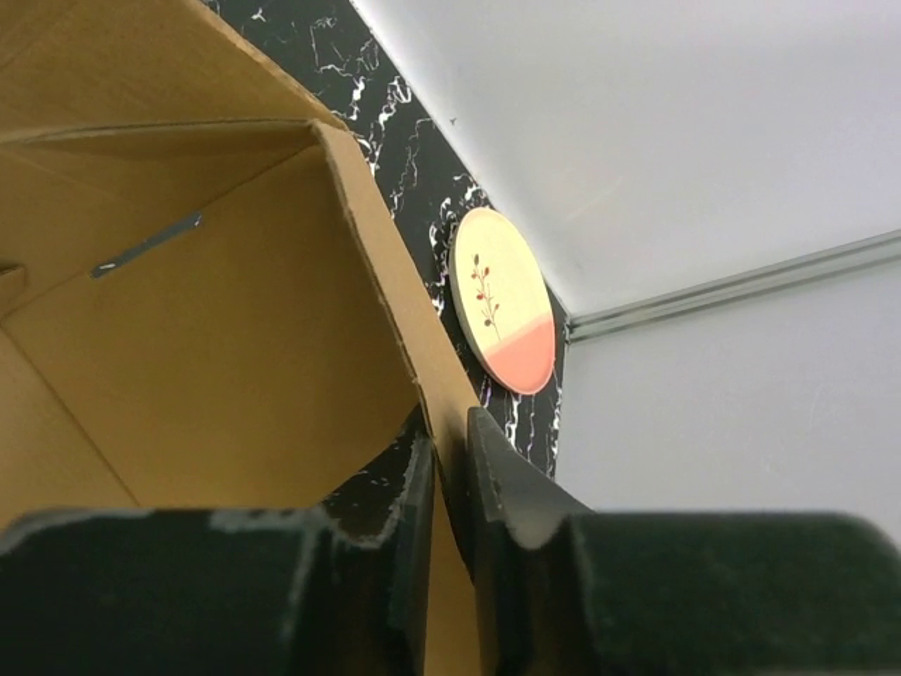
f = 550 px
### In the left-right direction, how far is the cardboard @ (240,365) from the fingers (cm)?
7.2 cm left

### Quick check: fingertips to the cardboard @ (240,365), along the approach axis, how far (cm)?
3.5 cm

